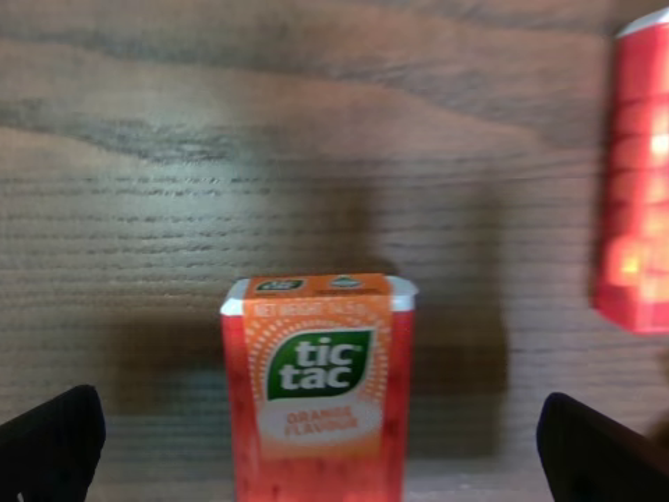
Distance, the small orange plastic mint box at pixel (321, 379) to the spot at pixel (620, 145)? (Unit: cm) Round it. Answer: 8 centimeters.
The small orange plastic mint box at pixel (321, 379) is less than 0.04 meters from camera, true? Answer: No.
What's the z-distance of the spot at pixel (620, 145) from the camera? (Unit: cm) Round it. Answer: 10 centimeters.
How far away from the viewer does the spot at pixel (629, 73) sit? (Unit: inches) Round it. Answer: 4 inches.
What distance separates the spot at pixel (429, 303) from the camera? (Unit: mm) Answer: 106 millimeters.
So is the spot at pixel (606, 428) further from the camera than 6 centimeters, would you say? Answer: Yes.
